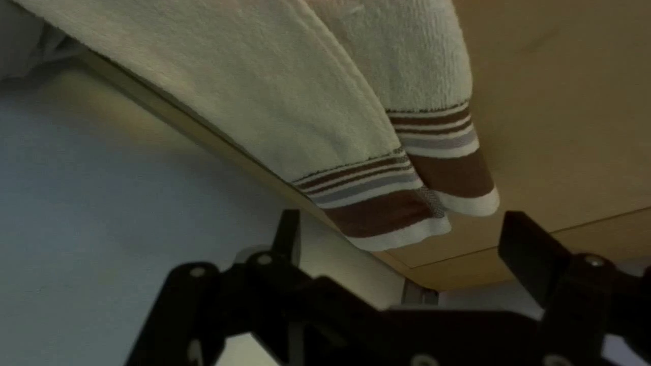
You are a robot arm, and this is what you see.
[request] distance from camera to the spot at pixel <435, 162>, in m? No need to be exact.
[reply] around 0.21 meters
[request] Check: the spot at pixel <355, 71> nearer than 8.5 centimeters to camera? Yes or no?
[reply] no
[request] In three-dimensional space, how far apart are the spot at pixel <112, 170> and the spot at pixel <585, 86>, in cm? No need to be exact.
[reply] around 30 centimeters
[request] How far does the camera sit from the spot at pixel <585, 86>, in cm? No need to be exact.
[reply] around 17 centimeters
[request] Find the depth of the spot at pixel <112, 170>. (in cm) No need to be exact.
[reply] around 28 centimeters
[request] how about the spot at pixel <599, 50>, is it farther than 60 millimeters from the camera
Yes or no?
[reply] yes
